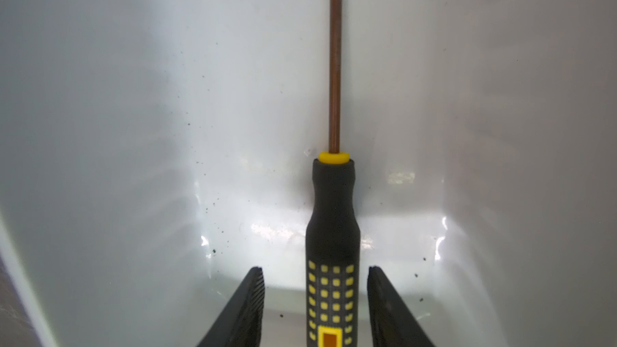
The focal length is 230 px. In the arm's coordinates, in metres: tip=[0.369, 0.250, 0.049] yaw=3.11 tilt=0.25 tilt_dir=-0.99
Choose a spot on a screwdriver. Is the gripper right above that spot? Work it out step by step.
Screwdriver: at (333, 236)
Going straight down, the gripper lands at: (321, 265)
Offset right in the image ≈ 0.005 m
Offset up in the image ≈ 0.012 m
Image right, in the arm's axes = (cos(yaw), sin(yaw)) = (cos(3.11), sin(3.11)) = (-1.000, 0.032)
Image up, in the arm's axes = (-sin(yaw), cos(yaw)) = (-0.032, -1.000)
Move = offset right * image right + offset up * image up = 0.005 * (-1.000, 0.032) + 0.012 * (-0.032, -1.000) = (-0.005, -0.012) m
Goal = tip + move = (0.369, 0.250) + (-0.005, -0.012) = (0.364, 0.238) m
Length of the move = sqrt((-0.005)^2 + (-0.012)^2) = 0.013 m
Lined up (within 0.02 m)? 0.013 < 0.02, so yes
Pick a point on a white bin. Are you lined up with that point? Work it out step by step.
White bin: at (164, 51)
Going straight down, the gripper lands at: (321, 265)
Offset right in the image ≈ -0.076 m
Offset up in the image ≈ 0.087 m
Image right, in the arm's axes = (cos(yaw), sin(yaw)) = (cos(3.11), sin(3.11)) = (-1.000, 0.032)
Image up, in the arm's axes = (-sin(yaw), cos(yaw)) = (-0.032, -1.000)
Move = offset right * image right + offset up * image up = -0.076 * (-1.000, 0.032) + 0.087 * (-0.032, -1.000) = (0.073, -0.089) m
Goal = tip + move = (0.369, 0.250) + (0.073, -0.089) = (0.442, 0.161) m
Length of the move = sqrt(0.073^2 + (-0.089)^2) = 0.115 m
Lined up (within 0.02 m)? 0.115 >= 0.02, so no
